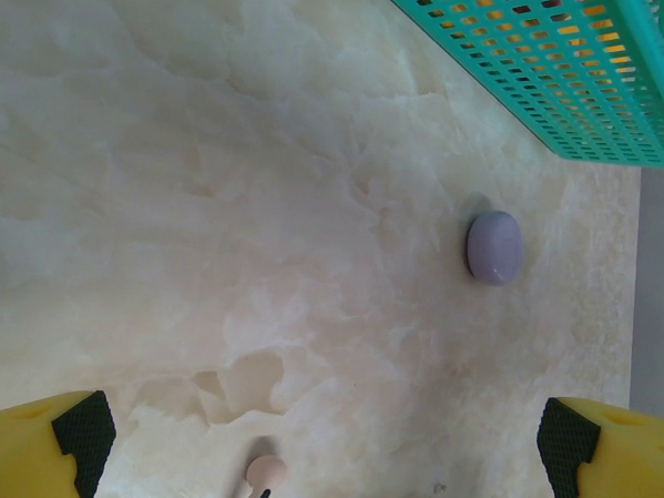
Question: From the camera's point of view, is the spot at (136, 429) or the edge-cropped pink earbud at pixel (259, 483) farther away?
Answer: The edge-cropped pink earbud at pixel (259, 483) is the farther one.

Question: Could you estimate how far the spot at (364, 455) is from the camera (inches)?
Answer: 8.5 in, roughly.

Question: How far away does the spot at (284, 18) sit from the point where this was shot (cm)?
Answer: It's roughly 18.5 cm from the lens.

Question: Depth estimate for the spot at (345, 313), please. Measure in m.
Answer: Looks like 0.208 m.

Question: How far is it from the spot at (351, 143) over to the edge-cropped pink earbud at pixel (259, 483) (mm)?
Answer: Close to 153 mm.

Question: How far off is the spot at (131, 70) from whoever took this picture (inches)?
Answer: Approximately 5.6 in.

